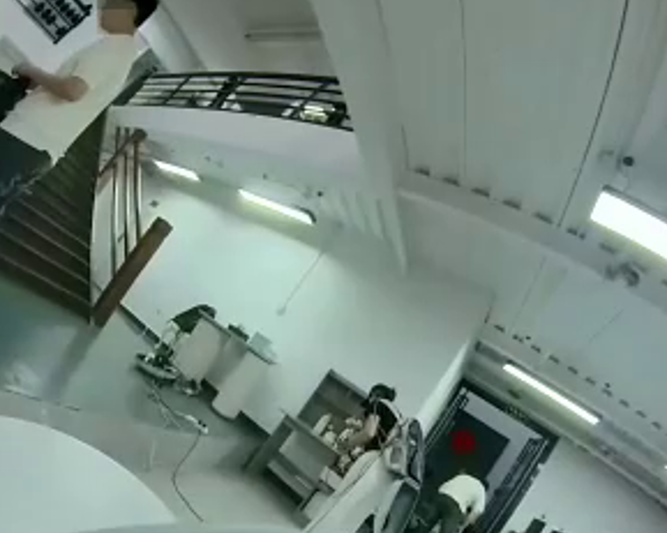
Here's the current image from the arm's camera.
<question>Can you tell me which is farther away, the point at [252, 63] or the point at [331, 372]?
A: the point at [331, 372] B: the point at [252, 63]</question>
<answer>B: the point at [252, 63]</answer>
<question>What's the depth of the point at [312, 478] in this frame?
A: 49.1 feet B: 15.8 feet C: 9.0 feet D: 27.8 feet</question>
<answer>C: 9.0 feet</answer>
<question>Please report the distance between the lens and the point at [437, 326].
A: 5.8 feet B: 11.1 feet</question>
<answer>B: 11.1 feet</answer>
